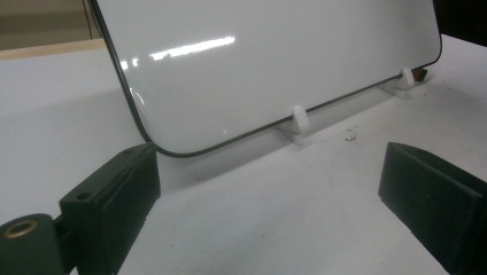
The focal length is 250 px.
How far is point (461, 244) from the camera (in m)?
0.065
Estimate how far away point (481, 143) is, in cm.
25.0
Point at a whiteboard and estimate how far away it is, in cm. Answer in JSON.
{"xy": [222, 61], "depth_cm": 18.8}
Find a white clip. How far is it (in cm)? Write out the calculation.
Pixel: (293, 128)
Edges: (288, 137), (307, 114)
Size in pixels = √((307 − 288)² + (137 − 114)²) = 30 px
Physical size ≈ 2.8 cm
Distance = focal length × physical size / size in pixels = 250 × 2.8 / 30 = 23.3 cm
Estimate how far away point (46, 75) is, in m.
0.284
